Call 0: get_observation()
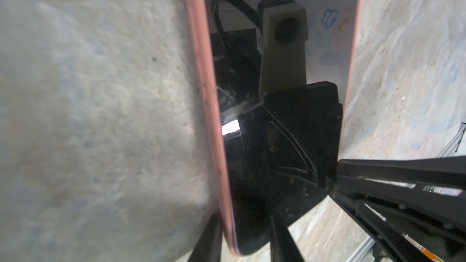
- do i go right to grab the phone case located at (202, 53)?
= no
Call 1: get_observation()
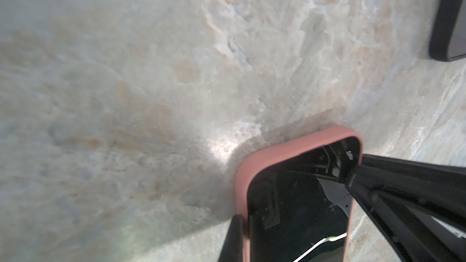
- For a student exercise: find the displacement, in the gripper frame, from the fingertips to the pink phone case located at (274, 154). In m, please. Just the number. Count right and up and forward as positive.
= [0.014, 0.028, 0.013]
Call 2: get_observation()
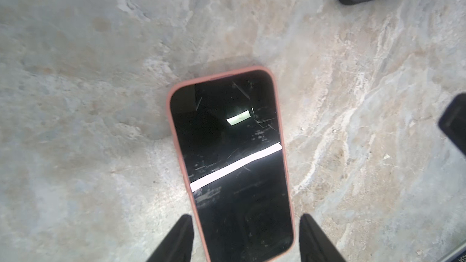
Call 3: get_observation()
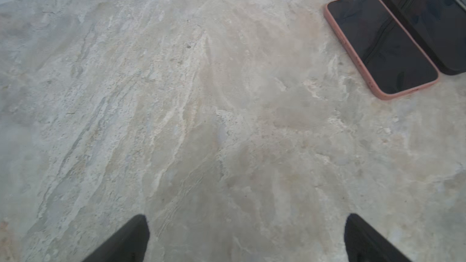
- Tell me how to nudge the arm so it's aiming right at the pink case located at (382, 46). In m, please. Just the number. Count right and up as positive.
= [0.171, 0.040]
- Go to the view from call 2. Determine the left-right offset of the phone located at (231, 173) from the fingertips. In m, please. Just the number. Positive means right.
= -0.009
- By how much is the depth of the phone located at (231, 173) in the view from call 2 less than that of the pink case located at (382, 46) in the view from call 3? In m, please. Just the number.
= 0.099
